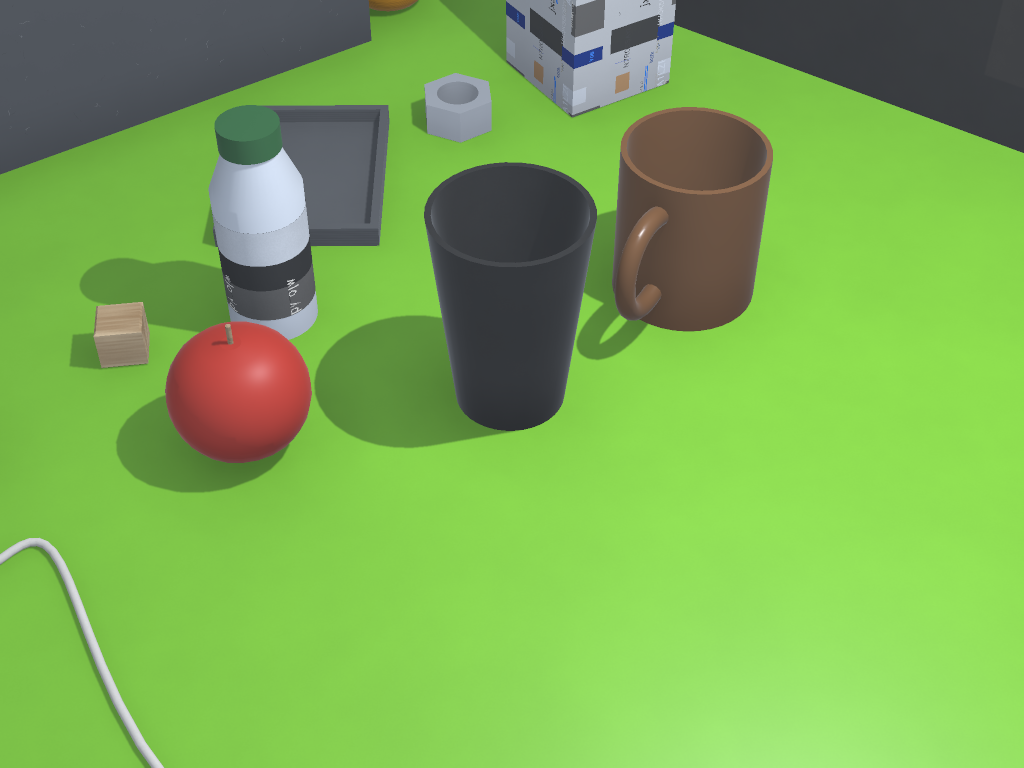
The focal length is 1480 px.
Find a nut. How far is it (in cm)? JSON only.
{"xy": [458, 107], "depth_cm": 87.0}
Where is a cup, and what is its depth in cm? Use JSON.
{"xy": [510, 303], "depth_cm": 63.9}
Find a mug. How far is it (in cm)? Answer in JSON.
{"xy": [689, 226], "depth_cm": 71.2}
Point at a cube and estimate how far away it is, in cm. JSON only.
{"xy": [121, 334], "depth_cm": 72.3}
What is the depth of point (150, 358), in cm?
74.2
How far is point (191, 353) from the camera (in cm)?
66.1
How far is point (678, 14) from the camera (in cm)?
111.3
